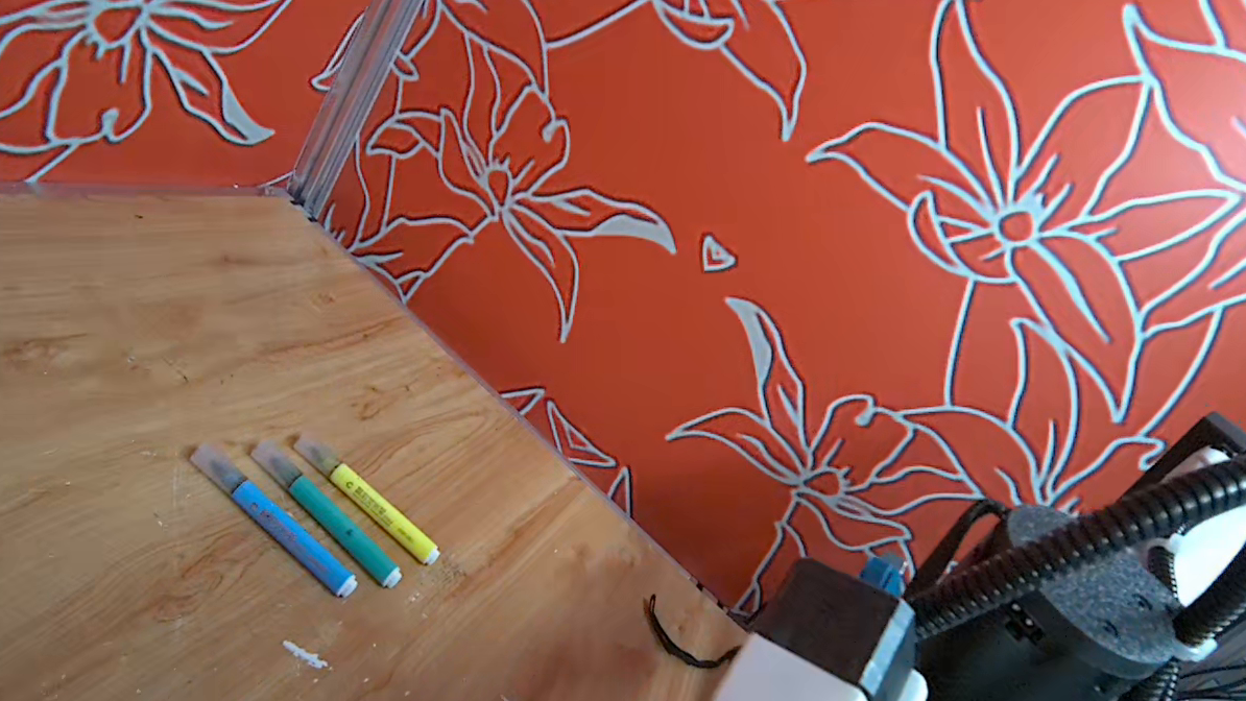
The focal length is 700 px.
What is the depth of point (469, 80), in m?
0.784
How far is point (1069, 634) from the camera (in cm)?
20.4
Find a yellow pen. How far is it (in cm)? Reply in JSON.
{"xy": [315, 451], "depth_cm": 53.7}
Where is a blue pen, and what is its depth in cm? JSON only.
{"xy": [211, 460], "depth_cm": 47.1}
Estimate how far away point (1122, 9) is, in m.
0.594
